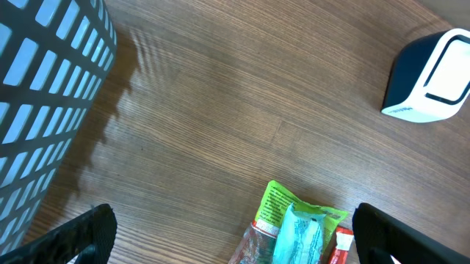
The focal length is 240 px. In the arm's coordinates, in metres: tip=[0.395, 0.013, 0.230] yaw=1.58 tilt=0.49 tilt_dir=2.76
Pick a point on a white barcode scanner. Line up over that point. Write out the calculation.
White barcode scanner: pixel (428, 88)
Spot straight below the gripper: (201, 155)
Error right in the picture ≈ 0.304 m
Error up in the picture ≈ 0.094 m
Picture right, in the arm's axes = (cos(yaw), sin(yaw)) = (cos(1.58), sin(1.58)) = (-0.009, 1.000)
Picture up, in the arm's axes = (-sin(yaw), cos(yaw)) = (-1.000, -0.009)
Move = error right * picture right + error up * picture up = 0.304 * (-0.009, 1.000) + 0.094 * (-1.000, -0.009) = (-0.097, 0.303) m
New position = tip + move = (0.395, 0.013) + (-0.097, 0.303) = (0.298, 0.316) m
Length of the move = sqrt((-0.097)^2 + 0.303^2) = 0.318 m
Lined up already (within 0.02 m)? 0.318 >= 0.02, so no
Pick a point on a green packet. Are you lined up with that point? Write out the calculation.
Green packet: pixel (277, 199)
Spot straight below the gripper: (201, 155)
Error right in the picture ≈ 0.106 m
Error up in the picture ≈ -0.061 m
Picture right, in the arm's axes = (cos(yaw), sin(yaw)) = (cos(1.58), sin(1.58)) = (-0.009, 1.000)
Picture up, in the arm's axes = (-sin(yaw), cos(yaw)) = (-1.000, -0.009)
Move = error right * picture right + error up * picture up = 0.106 * (-0.009, 1.000) + (-0.061) * (-1.000, -0.009) = (0.060, 0.107) m
New position = tip + move = (0.395, 0.013) + (0.060, 0.107) = (0.455, 0.120) m
Length of the move = sqrt(0.060^2 + 0.107^2) = 0.123 m
Lined up (within 0.02 m)? 0.123 >= 0.02, so no
